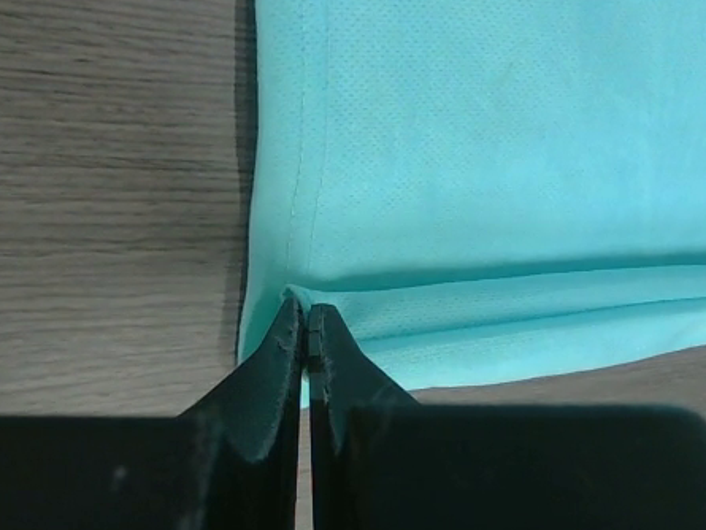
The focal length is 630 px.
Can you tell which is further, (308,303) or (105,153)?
(308,303)

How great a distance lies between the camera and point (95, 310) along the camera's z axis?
0.150 meters

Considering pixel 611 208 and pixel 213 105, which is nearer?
pixel 213 105

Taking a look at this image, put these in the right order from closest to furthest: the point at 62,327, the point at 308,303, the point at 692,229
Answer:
the point at 62,327 → the point at 308,303 → the point at 692,229

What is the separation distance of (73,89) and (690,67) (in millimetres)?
181

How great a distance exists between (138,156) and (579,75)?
0.124m

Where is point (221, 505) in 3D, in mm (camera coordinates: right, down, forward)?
(-8, 15, 38)

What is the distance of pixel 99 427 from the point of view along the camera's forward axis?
0.033 m

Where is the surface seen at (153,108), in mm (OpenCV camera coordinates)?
(-43, -34, 131)

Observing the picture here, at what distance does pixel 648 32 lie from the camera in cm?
18.2

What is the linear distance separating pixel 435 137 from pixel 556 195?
5.2 cm

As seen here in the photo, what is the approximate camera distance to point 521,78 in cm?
17.1

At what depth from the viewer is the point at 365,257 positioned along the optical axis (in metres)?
0.177

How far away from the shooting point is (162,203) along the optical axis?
14.3 cm

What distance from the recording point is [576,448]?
0.111 feet

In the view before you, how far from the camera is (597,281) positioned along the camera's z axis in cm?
22.5

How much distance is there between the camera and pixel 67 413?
0.530 feet

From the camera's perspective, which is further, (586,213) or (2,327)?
(586,213)

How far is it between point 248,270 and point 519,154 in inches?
3.38

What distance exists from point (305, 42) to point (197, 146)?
34 millimetres

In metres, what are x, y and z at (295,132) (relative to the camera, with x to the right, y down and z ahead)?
(-0.014, -0.032, 0.149)

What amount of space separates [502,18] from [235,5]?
7.1cm

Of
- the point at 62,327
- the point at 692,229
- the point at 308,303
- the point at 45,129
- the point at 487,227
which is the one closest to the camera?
the point at 45,129
